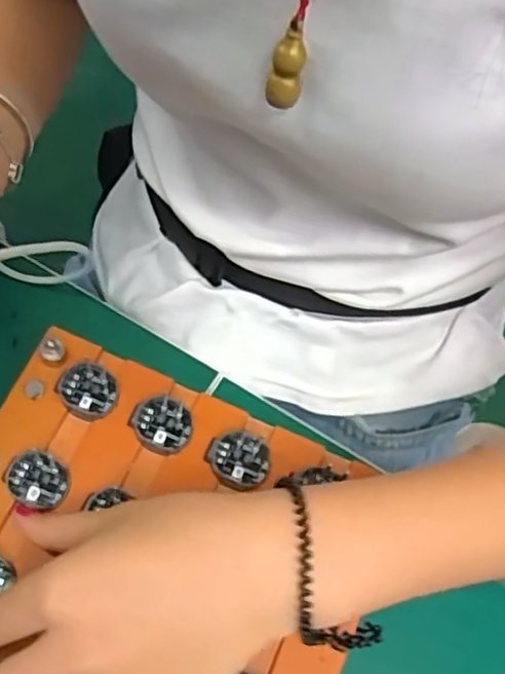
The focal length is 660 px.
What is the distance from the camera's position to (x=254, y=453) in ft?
1.022

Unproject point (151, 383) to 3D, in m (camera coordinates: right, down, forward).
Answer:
(-0.052, 0.025, 0.323)

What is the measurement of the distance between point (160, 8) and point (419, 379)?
249mm

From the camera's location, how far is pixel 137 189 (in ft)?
1.455

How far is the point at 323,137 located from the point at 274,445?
0.143 m

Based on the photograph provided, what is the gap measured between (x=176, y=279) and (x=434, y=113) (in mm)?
208

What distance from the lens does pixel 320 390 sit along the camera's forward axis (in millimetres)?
391

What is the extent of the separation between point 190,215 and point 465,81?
0.174 meters

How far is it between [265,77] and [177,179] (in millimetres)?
133

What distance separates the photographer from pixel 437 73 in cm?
20.8

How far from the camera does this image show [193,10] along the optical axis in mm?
228

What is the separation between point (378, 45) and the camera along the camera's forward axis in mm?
212

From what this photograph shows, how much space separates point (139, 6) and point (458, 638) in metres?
0.289

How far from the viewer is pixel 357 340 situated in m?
0.383

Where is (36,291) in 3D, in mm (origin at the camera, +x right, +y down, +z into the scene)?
(-117, -23, 349)

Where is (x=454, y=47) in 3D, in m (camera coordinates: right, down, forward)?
(0.052, -0.076, 0.203)

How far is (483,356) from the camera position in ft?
1.326

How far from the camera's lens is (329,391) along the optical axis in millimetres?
392
